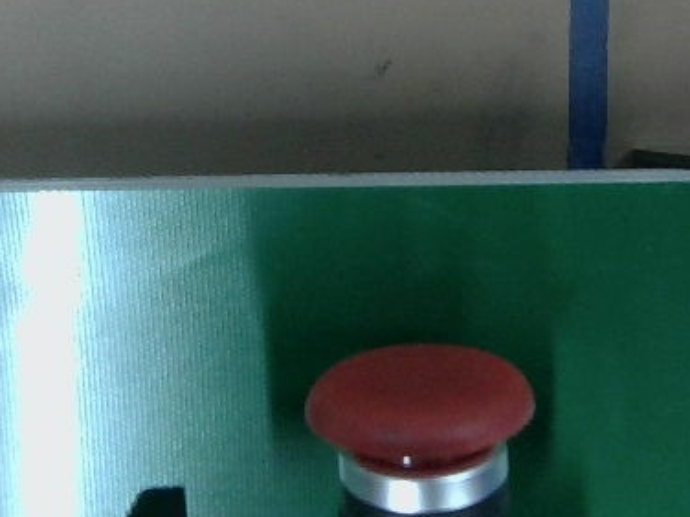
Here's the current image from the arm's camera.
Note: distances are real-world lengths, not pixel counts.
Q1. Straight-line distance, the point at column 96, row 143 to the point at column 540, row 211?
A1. 13.2 centimeters

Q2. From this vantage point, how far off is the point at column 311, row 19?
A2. 22.8 centimeters

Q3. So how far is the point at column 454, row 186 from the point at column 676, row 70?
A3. 9.7 centimeters

